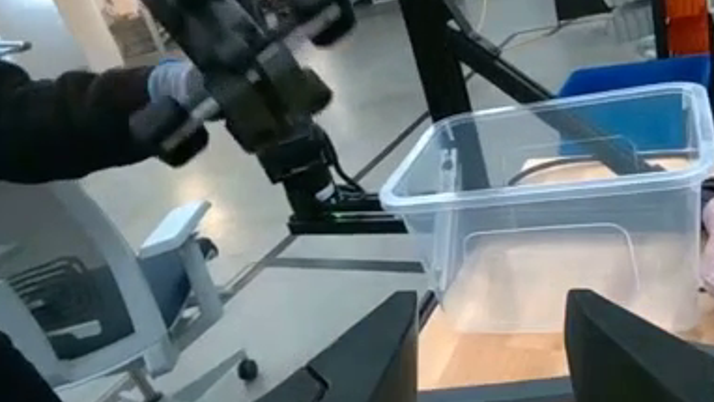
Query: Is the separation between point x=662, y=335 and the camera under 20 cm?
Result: yes
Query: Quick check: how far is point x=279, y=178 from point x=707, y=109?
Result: 51.2 cm
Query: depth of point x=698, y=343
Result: 42.1 cm
